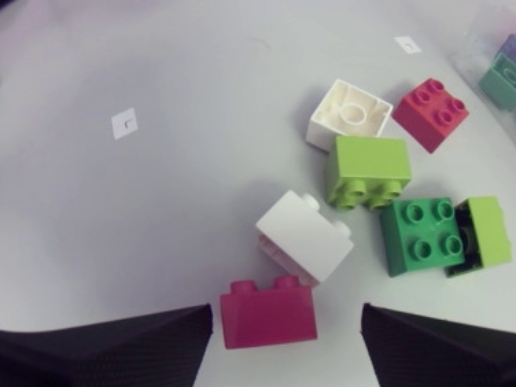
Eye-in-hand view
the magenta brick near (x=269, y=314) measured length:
0.031 m
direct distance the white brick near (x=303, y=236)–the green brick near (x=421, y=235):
0.054 m
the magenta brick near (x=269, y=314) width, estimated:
0.019 m
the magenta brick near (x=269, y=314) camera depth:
0.102 m
